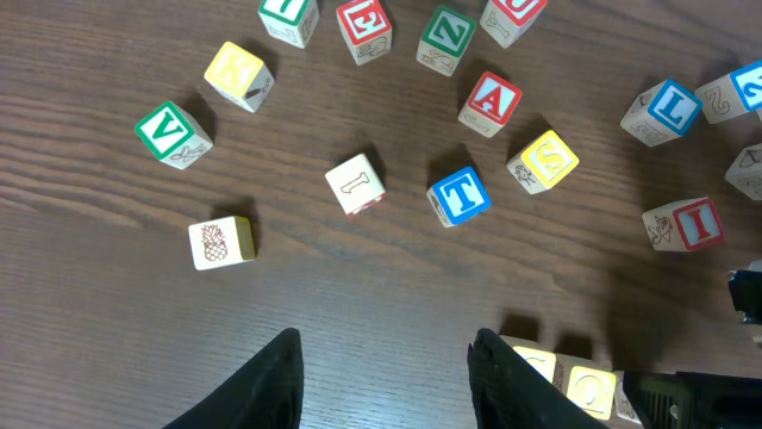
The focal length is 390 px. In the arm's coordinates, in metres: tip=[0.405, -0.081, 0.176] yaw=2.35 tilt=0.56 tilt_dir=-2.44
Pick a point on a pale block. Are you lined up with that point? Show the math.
Pale block: at (220, 236)
Going straight down, the gripper lands at: (369, 289)
Gap right in the image: about -0.097 m
Gap up in the image: about 0.035 m
Image right, in the arm's axes = (cos(yaw), sin(yaw)) = (cos(2.35), sin(2.35)) = (-0.703, 0.711)
Image up, in the arm's axes = (-sin(yaw), cos(yaw)) = (-0.711, -0.703)
Move = gap right * image right + gap up * image up = -0.097 * (-0.703, 0.711) + 0.035 * (-0.711, -0.703) = (0.043, -0.094) m
Target = tip + move = (0.405, -0.081) + (0.043, -0.094) = (0.448, -0.175) m
Distance to move = sqrt(0.043^2 + (-0.094)^2) = 0.103 m
Lined up (within 0.02 m)? 0.103 >= 0.02, so no
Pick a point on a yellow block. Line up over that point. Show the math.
Yellow block: at (233, 69)
Going straight down, the gripper lands at: (369, 289)
Gap right in the image: about -0.093 m
Gap up in the image: about 0.147 m
Image right, in the arm's axes = (cos(yaw), sin(yaw)) = (cos(2.35), sin(2.35)) = (-0.703, 0.711)
Image up, in the arm's axes = (-sin(yaw), cos(yaw)) = (-0.711, -0.703)
Move = gap right * image right + gap up * image up = -0.093 * (-0.703, 0.711) + 0.147 * (-0.711, -0.703) = (-0.039, -0.169) m
Target = tip + move = (0.405, -0.081) + (-0.039, -0.169) = (0.366, -0.250) m
Distance to move = sqrt((-0.039)^2 + (-0.169)^2) = 0.173 m
Lined up to begin with (within 0.02 m)? 0.173 >= 0.02, so no
